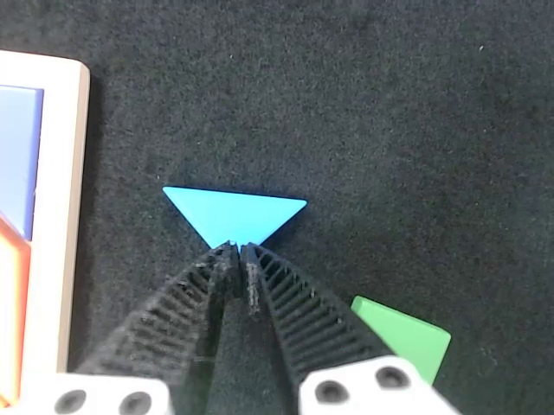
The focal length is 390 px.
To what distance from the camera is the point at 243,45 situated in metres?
0.140

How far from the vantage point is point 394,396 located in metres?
0.073

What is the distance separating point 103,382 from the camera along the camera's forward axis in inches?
2.97

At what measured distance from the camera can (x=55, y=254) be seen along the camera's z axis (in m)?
0.127

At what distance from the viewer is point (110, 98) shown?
0.135 meters

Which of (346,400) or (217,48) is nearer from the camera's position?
(346,400)

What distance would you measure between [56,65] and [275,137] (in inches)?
2.96

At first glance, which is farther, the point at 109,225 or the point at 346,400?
the point at 109,225

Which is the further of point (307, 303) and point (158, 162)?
point (158, 162)

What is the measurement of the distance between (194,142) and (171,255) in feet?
0.133

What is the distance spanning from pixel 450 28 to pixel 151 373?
152mm

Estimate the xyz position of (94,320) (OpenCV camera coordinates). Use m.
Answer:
(-0.061, 0.041, 0.135)

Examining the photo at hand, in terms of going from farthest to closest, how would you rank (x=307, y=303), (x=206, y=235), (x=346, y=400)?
(x=206, y=235) → (x=307, y=303) → (x=346, y=400)

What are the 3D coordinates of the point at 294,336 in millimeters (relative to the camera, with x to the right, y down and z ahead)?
(5, 31, 90)

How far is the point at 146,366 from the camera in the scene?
0.265 ft

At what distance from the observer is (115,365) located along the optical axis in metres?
0.081

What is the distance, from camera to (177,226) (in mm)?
138

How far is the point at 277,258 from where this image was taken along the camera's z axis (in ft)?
0.391

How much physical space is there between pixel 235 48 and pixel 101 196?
0.228 ft

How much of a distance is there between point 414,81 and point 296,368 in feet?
0.373

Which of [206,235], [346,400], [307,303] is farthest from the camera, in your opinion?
[206,235]

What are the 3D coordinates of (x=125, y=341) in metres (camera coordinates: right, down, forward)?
(-0.032, 0.031, 0.087)

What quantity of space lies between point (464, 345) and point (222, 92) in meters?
0.130
